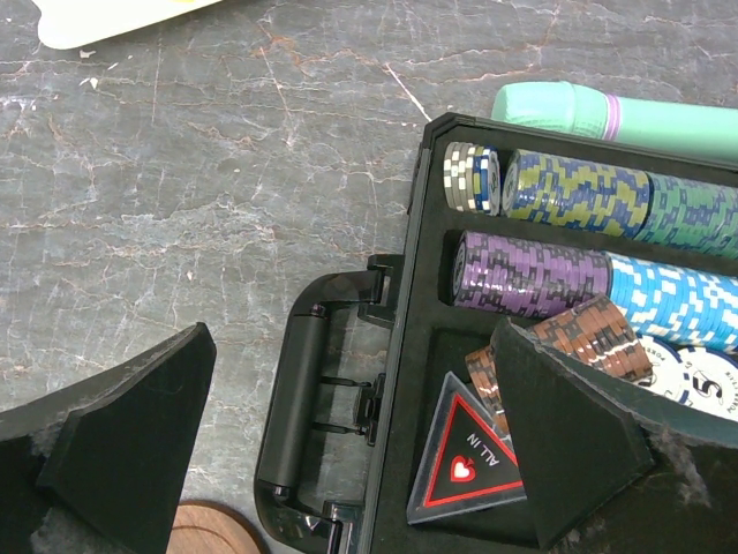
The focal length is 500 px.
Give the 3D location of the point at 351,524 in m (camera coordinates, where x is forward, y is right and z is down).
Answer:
(0.221, -0.008, 0.110)

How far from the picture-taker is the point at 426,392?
0.779 feet

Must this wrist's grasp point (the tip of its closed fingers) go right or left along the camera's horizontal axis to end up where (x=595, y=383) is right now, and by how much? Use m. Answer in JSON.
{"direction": "right", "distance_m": 0.049}

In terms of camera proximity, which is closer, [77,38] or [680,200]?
[680,200]

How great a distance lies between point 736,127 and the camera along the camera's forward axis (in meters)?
0.310

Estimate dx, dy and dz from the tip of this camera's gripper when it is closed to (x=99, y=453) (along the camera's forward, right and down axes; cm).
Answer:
(-6.7, -4.0, 1.2)

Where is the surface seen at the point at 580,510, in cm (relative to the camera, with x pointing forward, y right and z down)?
(9.3, 3.9, 4.4)

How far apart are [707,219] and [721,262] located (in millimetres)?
26

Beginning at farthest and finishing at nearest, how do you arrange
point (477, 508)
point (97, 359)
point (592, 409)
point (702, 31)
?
point (702, 31)
point (97, 359)
point (477, 508)
point (592, 409)

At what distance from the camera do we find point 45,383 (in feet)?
0.913

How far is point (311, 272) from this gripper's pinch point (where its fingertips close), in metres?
0.158

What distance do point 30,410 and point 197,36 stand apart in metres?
0.335

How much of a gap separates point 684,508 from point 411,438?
0.566ft

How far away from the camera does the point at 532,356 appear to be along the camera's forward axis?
118mm

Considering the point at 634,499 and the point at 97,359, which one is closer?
the point at 634,499

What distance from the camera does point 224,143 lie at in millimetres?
326

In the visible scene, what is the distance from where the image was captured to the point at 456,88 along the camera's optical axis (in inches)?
13.59

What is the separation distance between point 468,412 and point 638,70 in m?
0.282

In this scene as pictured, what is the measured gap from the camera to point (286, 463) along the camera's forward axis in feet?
0.821

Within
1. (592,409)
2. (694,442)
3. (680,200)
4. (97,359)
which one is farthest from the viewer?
(97,359)

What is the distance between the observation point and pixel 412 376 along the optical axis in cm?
23.7

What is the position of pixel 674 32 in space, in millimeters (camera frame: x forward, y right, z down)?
(367, 223, -178)

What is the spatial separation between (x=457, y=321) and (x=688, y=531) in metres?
0.181

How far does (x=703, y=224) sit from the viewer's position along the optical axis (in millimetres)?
252

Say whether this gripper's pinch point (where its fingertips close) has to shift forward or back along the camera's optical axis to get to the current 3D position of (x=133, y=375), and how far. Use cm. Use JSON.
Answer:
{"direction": "back", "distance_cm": 5.1}

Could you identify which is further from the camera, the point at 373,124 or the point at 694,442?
the point at 373,124

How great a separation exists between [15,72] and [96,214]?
12.7 cm
